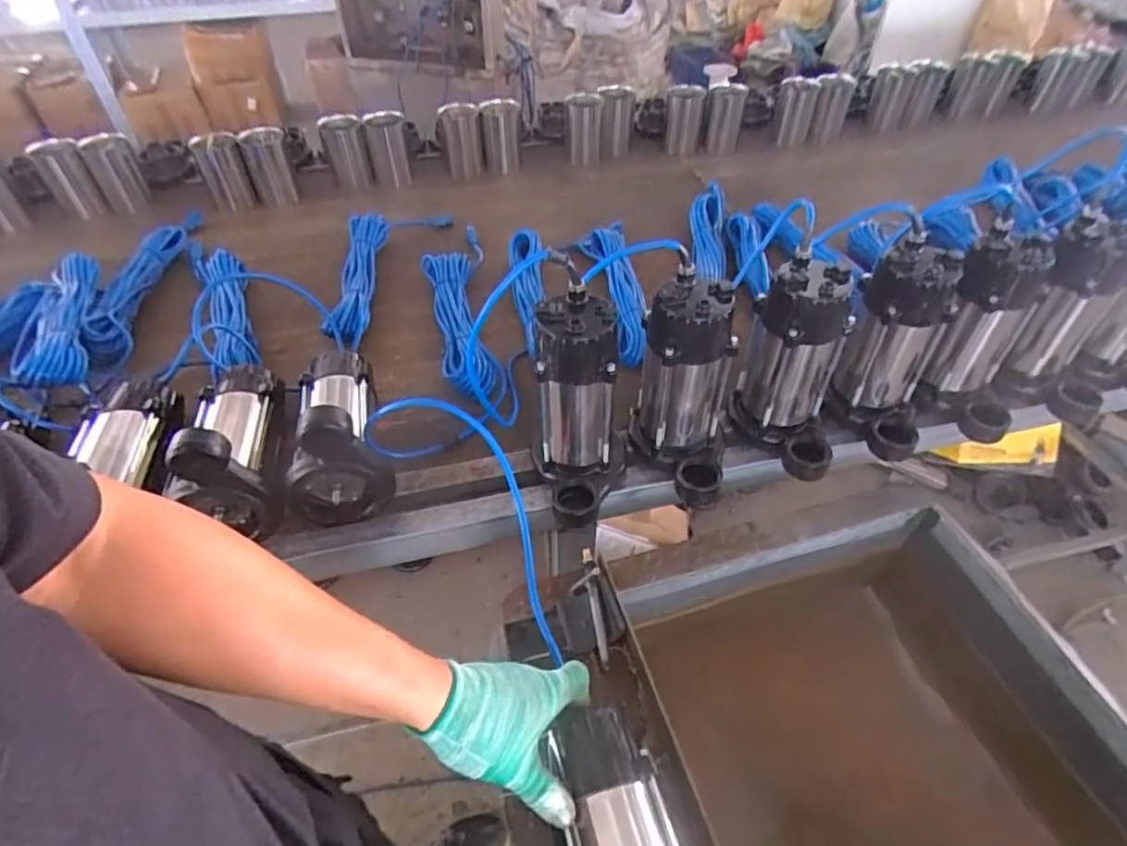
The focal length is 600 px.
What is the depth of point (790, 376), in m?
0.67
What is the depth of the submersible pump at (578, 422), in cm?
69.3
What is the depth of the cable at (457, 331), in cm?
98.1
